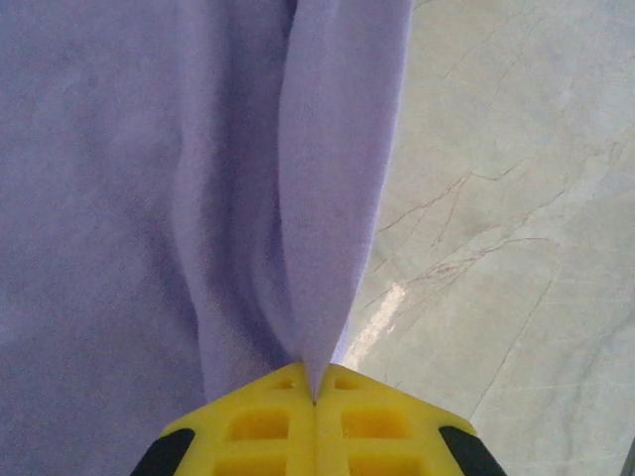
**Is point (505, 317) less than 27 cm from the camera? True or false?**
true

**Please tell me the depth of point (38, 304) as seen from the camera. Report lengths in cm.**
11.5 cm

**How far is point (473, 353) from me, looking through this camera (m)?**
0.169 m

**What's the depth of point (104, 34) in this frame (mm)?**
131 mm

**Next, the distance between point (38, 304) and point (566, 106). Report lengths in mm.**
259 mm

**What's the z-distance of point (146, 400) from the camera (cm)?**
12.2 cm

